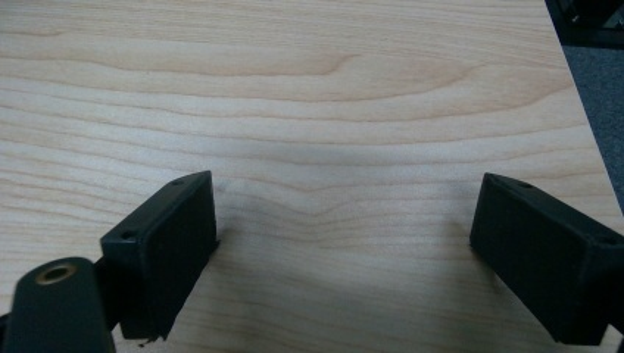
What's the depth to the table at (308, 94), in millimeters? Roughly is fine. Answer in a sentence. Relative to the camera, the table at (308, 94) sits at a depth of 129 millimeters.
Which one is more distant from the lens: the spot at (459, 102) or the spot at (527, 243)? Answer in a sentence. Comparing how far the spot at (459, 102) and the spot at (527, 243) are from the camera, the farther is the spot at (459, 102).
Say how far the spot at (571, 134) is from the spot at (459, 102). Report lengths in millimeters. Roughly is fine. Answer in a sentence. Going straight from the spot at (571, 134) to the spot at (459, 102) covers 42 millimeters.
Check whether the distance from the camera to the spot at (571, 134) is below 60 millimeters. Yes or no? No
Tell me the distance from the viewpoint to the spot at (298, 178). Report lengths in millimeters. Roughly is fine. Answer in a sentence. The spot at (298, 178) sits 112 millimeters from the camera.
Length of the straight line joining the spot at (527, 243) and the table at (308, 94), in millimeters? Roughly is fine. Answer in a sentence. From the spot at (527, 243) to the table at (308, 94) it is 90 millimeters.
